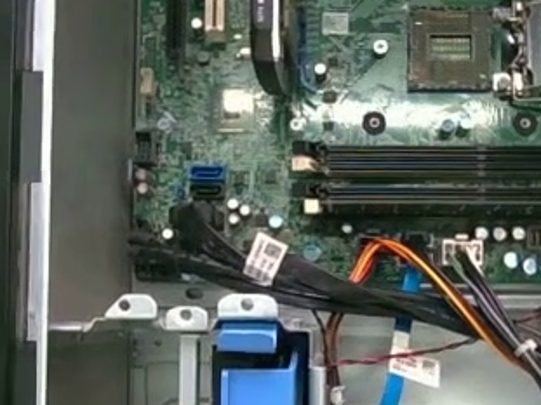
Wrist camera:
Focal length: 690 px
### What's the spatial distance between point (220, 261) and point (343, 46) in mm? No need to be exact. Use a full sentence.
Between point (220, 261) and point (343, 46), the distance is 136 millimeters.

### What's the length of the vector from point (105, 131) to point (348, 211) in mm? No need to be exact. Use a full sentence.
In the real scene, point (105, 131) and point (348, 211) are separated by 115 millimeters, point to point.

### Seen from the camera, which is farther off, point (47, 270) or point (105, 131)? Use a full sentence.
Of point (47, 270) and point (105, 131), the more distant from the viewpoint is point (105, 131).

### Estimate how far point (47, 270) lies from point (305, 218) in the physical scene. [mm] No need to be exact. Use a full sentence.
The distance separating point (305, 218) and point (47, 270) is roughly 167 millimeters.

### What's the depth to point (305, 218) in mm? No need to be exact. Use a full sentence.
The distance from the camera to point (305, 218) is 343 millimeters.

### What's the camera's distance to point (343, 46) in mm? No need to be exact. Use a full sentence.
Looking through the camera, point (343, 46) is about 357 millimeters away.

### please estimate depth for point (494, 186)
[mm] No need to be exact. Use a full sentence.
In this image, the depth of point (494, 186) is roughly 331 millimeters.

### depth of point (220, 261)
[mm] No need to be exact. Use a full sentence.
The estimated depth of point (220, 261) from the camera is 289 millimeters.

